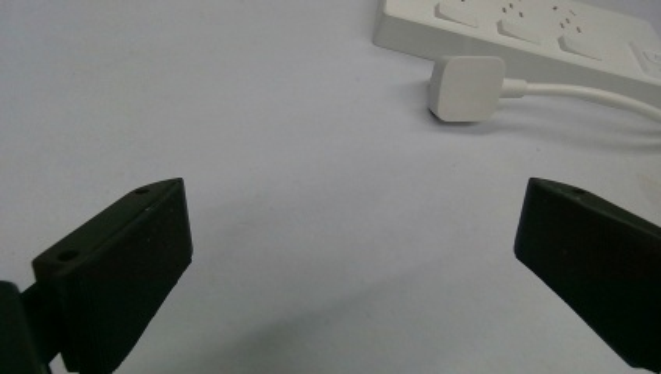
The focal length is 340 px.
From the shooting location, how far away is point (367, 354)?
0.421 feet

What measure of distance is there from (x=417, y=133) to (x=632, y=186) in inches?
5.37

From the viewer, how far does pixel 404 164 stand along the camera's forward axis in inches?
7.12

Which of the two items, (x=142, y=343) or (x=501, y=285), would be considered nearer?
(x=142, y=343)

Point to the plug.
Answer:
(466, 88)

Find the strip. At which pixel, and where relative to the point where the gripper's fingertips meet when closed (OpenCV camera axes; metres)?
(526,33), offset (0.122, -0.106, 0.115)

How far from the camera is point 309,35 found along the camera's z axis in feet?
0.735

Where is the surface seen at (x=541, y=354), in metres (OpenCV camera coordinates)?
(0.088, 0.070, 0.140)

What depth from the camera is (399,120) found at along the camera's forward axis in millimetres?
197

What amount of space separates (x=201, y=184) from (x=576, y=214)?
138 millimetres

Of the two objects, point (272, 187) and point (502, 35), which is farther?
point (502, 35)

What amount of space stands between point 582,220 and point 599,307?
0.019 metres

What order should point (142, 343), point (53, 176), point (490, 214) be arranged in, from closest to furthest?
point (142, 343) → point (53, 176) → point (490, 214)

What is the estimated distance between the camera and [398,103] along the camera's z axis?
0.671 feet

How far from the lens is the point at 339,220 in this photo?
15.6 centimetres

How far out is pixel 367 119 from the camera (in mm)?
193

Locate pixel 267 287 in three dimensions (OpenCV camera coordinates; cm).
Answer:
(-2.5, 4.0, 13.5)

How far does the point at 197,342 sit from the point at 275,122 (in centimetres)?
10.9

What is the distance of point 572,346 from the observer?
14.4 centimetres
